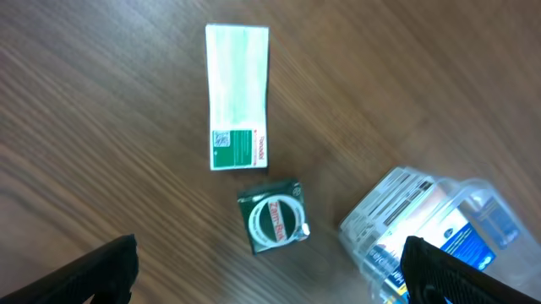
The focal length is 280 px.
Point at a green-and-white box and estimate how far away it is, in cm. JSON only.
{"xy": [237, 43], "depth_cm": 22.3}
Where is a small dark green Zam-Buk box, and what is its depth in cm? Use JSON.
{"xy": [271, 203], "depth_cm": 25.9}
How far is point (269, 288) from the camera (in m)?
0.311
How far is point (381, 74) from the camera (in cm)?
28.3
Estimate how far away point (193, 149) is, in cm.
26.2
